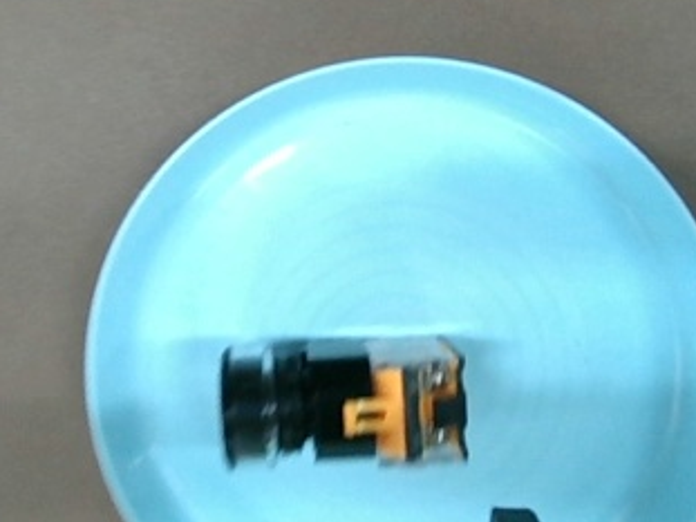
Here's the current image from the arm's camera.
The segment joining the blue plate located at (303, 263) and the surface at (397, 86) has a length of 6 cm.
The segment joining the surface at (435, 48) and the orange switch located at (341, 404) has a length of 11 cm.
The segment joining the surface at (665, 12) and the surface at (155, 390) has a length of 19 cm.
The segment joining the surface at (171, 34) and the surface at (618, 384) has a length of 17 cm.
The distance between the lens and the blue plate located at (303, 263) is 26 cm.
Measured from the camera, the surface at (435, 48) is 26 cm away.
